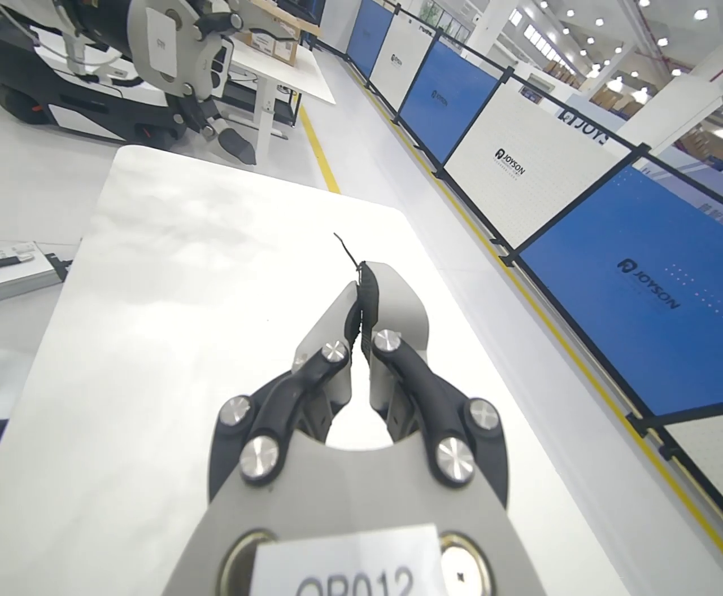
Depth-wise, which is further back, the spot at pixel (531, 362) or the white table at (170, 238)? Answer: the spot at pixel (531, 362)
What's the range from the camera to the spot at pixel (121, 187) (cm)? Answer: roughly 35.1 centimetres
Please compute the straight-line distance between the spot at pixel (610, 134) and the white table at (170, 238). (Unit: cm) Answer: roughly 266.6 centimetres
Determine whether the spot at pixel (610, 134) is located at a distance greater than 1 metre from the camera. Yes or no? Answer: yes
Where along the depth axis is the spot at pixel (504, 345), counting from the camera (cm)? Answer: roughly 161.9 centimetres
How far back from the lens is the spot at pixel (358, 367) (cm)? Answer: roughly 34.8 centimetres
